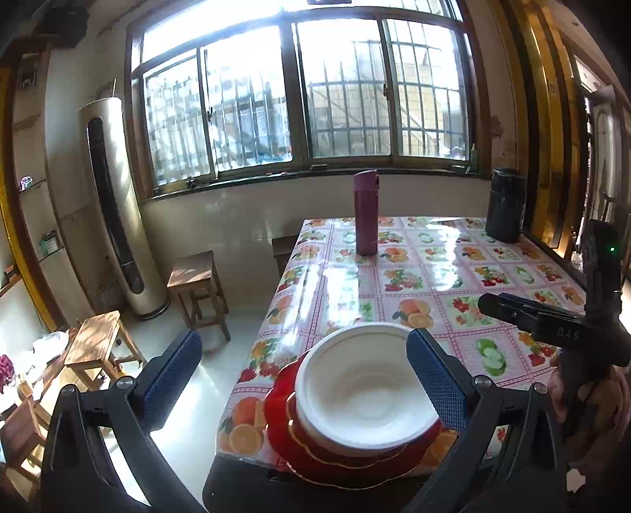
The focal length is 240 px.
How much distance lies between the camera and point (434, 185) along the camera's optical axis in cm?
134.1

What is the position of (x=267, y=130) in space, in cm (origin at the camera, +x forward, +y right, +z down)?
(149.9, -24.9, -87.9)

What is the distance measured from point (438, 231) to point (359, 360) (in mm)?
656

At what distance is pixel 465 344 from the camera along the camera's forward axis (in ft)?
1.068

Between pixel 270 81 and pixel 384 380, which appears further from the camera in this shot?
pixel 270 81

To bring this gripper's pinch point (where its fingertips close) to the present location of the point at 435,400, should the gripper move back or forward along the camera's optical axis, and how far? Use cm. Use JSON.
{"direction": "back", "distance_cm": 5.7}

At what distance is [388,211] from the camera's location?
1457mm

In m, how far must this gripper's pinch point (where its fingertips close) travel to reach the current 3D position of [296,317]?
0.318

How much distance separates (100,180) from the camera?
3.796 ft

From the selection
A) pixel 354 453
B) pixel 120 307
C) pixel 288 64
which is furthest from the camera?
pixel 120 307

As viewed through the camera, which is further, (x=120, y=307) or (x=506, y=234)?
(x=120, y=307)

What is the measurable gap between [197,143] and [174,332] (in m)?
1.393

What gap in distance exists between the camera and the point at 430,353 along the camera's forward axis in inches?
3.31

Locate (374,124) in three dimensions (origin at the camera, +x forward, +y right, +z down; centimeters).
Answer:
(146.9, 49.7, -93.6)

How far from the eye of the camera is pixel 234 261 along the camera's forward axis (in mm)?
1789

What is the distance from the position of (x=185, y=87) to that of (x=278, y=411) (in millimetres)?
2033

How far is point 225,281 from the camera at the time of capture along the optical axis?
1883 mm

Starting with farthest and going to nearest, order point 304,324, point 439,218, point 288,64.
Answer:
point 288,64 > point 439,218 > point 304,324

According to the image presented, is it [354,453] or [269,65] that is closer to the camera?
[354,453]

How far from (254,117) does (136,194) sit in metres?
1.140

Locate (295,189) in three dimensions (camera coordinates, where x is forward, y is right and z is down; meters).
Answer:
(1.489, -0.049, -0.435)

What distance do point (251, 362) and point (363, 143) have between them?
161.8 cm

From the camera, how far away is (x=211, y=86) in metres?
1.347

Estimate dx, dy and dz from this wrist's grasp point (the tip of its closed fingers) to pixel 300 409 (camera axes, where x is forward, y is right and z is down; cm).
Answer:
(5.8, -0.2, 10.1)

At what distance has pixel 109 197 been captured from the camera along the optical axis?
1.237 m

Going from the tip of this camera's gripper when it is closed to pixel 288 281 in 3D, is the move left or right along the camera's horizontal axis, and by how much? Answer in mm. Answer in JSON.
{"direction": "left", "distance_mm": 35}

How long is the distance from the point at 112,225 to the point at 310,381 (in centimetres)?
176.9
